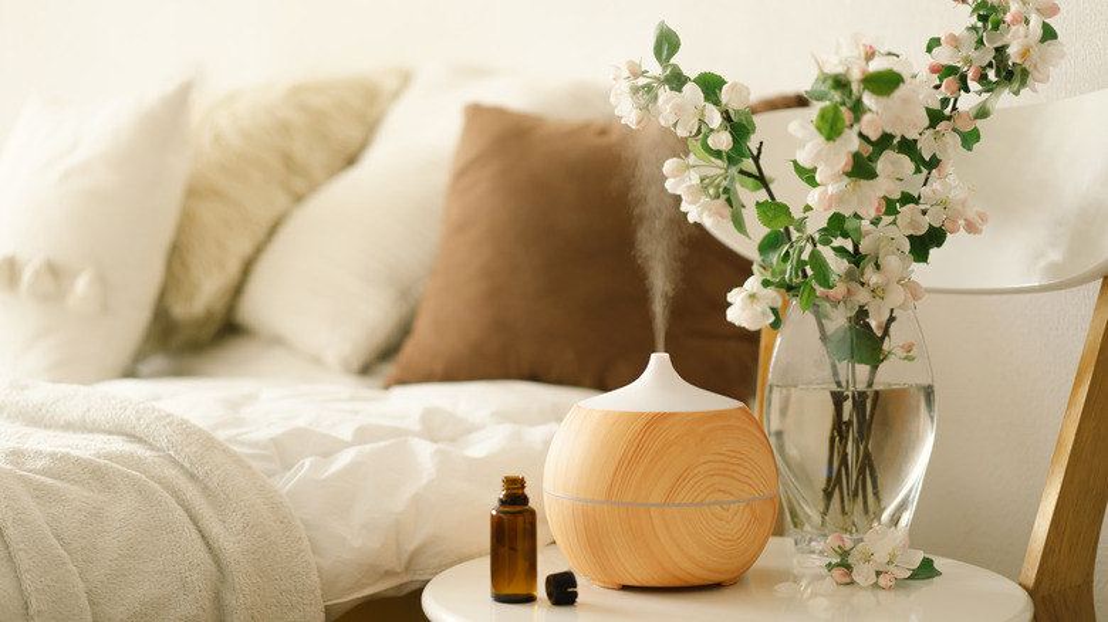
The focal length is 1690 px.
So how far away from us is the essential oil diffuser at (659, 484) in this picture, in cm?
127.3 centimeters

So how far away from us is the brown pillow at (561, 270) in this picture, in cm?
175.6 centimeters

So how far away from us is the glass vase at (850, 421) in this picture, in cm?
132.9 centimeters

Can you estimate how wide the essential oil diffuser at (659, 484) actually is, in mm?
178 millimeters

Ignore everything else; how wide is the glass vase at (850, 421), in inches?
5.2 inches

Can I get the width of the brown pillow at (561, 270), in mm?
363 millimeters

